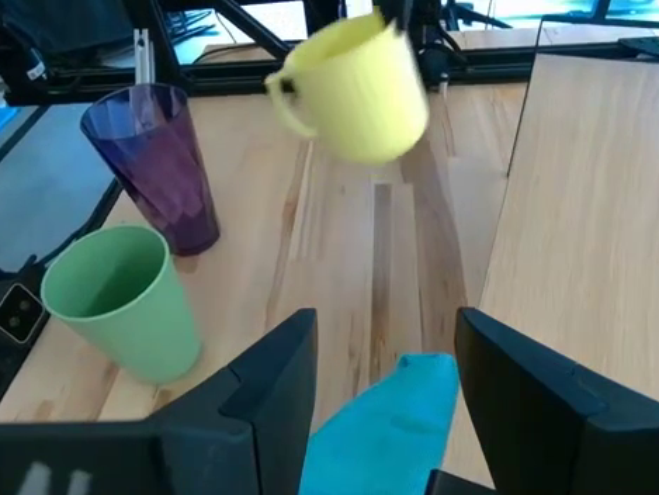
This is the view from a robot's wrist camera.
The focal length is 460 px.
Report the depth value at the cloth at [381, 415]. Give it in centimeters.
31.5
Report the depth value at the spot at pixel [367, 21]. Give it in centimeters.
33.5
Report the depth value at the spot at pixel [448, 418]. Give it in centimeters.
30.3
